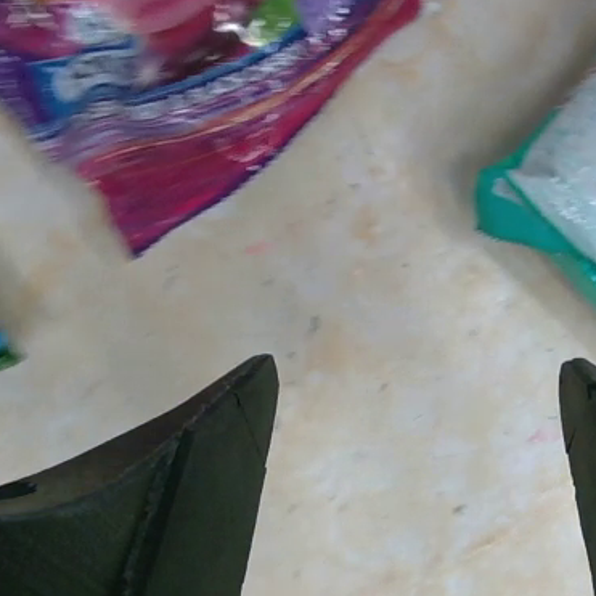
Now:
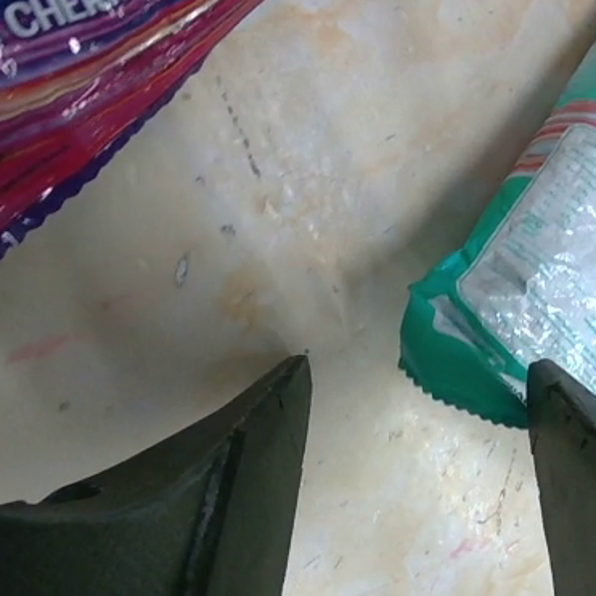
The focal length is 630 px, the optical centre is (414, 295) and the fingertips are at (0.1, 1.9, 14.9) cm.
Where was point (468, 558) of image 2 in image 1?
[543, 446]
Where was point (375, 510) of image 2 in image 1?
[462, 388]
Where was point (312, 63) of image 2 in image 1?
[400, 90]
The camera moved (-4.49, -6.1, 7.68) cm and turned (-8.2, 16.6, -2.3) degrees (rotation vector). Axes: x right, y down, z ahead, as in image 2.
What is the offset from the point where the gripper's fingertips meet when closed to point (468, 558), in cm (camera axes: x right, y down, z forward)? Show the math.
In image 1: (543, 446)
Lens distortion: small
Without the rotation = (543, 446) rotated by (8.2, -16.6, 2.3) degrees = (353, 352)
Shift in y = 352 - 558 = -206 px
Pixels from centre = 352 - 295 = 57 px
Depth = (focal length * move down - pixels from centre * move ahead) / shift = (630 * (-6.1) - 57 * 7.68) / (-206) = (-3843 - 437.76) / (-206) = -4280.76 / (-206) = 20.8 cm
Right of the camera = (x - centre x) * depth / focal length = (468 - 414) * 20.8 / 630 = 1.8 cm
Down from the camera = (y - centre y) * depth / focal length = (558 - 295) * 20.8 / 630 = 8.7 cm
Offset = (right, down, depth) - fingertips = (1.8, 8.7, 20.8) - (0.1, 1.9, 14.9) = (1.7, 6.8, 5.9) cm
Between the fingers? no
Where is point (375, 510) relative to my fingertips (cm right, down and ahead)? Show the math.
In image 1: (462, 388)
Lens distortion: small
Without the rotation = (462, 388) rotated by (8.2, -16.6, 2.3) degrees = (275, 296)
Shift in y = 296 - 510 = -214 px
Pixels from centre = 296 - 295 = 1 px
Depth = (focal length * move down - pixels from centre * move ahead) / shift = (630 * (-6.1) - 1 * 7.68) / (-214) = (-3843 - 7.68) / (-214) = -3850.68 / (-214) = 18.0 cm
Right of the camera = (x - centre x) * depth / focal length = (375 - 414) * 18.0 / 630 = -1.1 cm
Down from the camera = (y - centre y) * depth / focal length = (510 - 295) * 18.0 / 630 = 6.1 cm
Offset = (right, down, depth) - fingertips = (-1.1, 6.1, 18.0) - (0.1, 1.9, 14.9) = (-1.2, 4.2, 3.1) cm
Between the fingers? no
